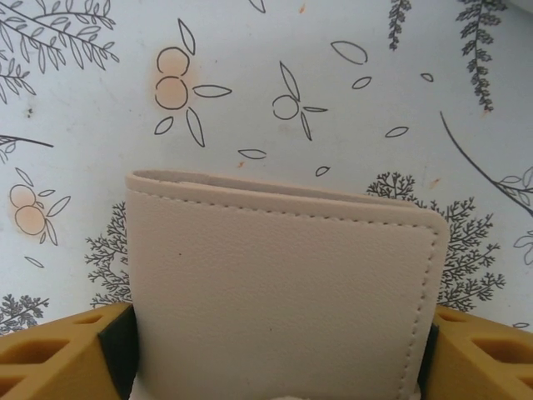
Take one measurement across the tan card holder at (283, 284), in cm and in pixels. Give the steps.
Physical span ≈ 7.2 cm
Opposite edges: (132, 285), (439, 285)
Apparent span = 439 − 132 = 307 px
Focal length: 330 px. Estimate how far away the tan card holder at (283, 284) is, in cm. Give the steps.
Depth = focal length × physical span / apparent span = 330 × 7.2 / 307 = 7.7 cm
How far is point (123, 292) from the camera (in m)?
0.104
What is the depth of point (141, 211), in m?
0.074
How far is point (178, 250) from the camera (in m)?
0.073
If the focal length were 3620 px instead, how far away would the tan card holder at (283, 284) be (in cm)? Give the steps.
Depth = focal length × physical span / apparent span = 3620 × 7.2 / 307 = 84.9 cm
